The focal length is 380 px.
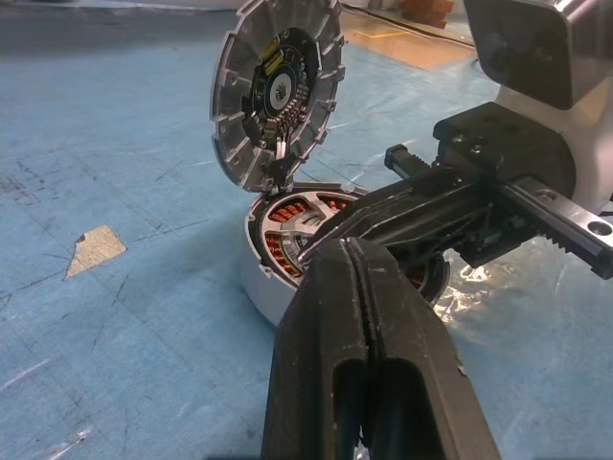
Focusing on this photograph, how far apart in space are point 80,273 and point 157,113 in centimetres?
19.0

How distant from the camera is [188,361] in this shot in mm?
144

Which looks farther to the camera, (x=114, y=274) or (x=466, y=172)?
(x=114, y=274)

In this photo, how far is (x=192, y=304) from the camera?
0.165 m

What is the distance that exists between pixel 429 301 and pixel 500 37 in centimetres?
9.8

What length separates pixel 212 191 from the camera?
0.237 meters

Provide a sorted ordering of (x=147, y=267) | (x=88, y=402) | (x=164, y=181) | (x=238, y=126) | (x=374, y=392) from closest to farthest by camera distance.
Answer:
(x=374, y=392), (x=88, y=402), (x=238, y=126), (x=147, y=267), (x=164, y=181)

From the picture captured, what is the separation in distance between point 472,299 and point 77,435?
0.599ft

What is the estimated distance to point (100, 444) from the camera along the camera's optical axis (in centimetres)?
11.7

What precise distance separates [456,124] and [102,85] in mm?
328

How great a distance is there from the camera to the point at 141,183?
9.07 inches

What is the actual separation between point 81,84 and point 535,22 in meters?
0.362

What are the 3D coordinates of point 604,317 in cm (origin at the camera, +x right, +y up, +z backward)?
(16.6, -4.8, -20.7)

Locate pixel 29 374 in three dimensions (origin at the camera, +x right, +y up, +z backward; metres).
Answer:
(-0.097, -0.050, -0.130)

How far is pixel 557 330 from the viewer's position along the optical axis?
0.193 metres

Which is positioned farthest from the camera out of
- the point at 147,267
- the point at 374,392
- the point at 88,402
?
the point at 147,267

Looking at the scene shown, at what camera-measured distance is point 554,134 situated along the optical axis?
0.140 metres

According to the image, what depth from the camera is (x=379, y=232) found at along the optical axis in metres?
0.134

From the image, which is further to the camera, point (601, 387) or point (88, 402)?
point (601, 387)

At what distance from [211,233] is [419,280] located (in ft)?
0.366

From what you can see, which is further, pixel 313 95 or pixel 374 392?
pixel 313 95

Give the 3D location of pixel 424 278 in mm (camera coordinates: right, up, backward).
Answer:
(49, -20, -157)

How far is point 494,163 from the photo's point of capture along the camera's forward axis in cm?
13.2
